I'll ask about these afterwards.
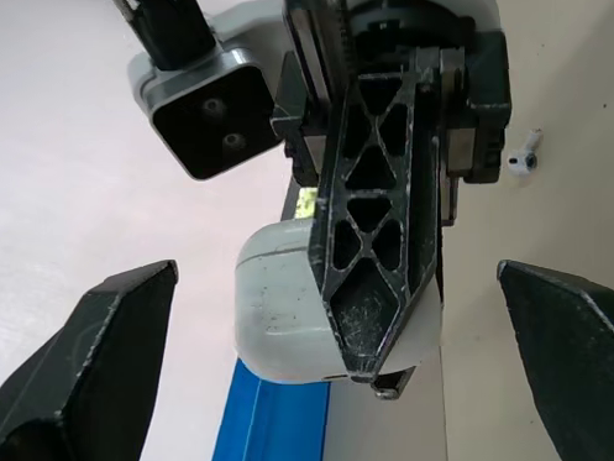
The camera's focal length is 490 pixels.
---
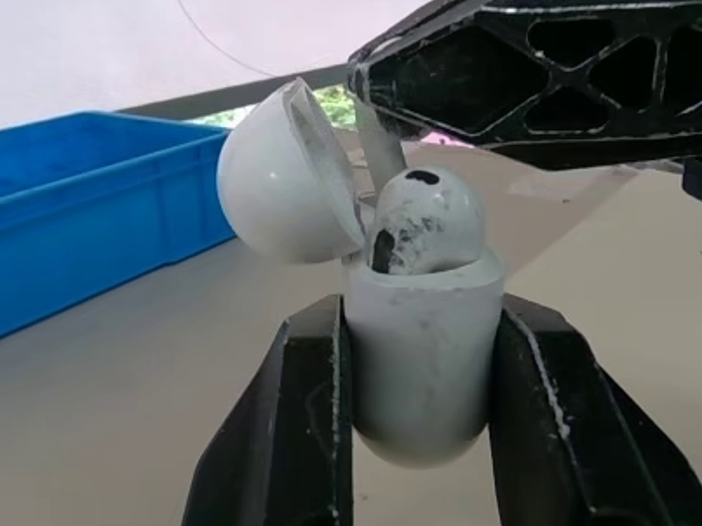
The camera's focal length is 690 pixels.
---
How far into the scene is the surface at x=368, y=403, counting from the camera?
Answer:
Approximately 8.3 centimetres.
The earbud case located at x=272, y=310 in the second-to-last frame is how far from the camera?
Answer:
I'd estimate 10.9 centimetres.
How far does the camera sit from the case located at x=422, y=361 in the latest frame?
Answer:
Roughly 7.8 centimetres from the viewpoint.
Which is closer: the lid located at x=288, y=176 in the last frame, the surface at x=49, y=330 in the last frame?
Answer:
The lid located at x=288, y=176 in the last frame, by the look of it.
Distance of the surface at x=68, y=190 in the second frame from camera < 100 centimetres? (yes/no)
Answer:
Yes.
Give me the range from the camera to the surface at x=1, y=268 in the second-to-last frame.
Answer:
81.1 centimetres or so.
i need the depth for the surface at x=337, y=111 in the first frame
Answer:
Around 11.5 centimetres.
